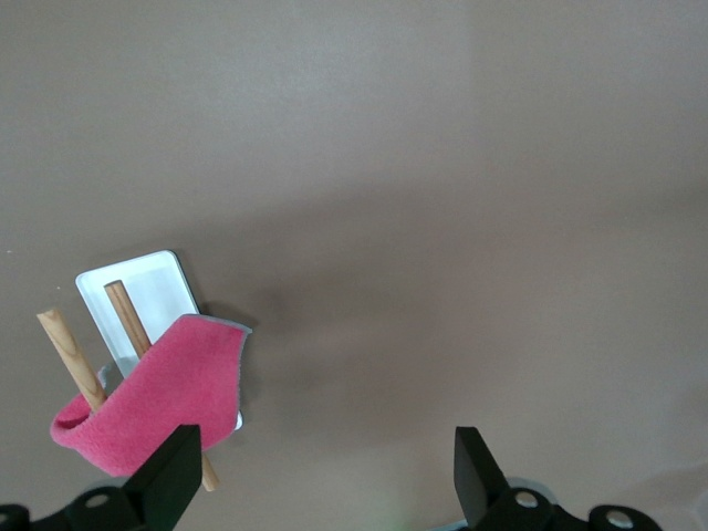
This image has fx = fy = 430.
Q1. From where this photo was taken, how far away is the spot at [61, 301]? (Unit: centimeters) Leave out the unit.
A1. 45.9

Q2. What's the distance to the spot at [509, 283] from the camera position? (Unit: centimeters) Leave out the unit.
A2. 53.8

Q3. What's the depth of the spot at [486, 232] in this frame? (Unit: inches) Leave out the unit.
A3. 20.2

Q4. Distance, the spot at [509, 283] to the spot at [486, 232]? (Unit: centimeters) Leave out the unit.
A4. 7.6

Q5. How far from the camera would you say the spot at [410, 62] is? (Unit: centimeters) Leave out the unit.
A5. 44.3

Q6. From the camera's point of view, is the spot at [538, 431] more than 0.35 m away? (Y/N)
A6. Y.

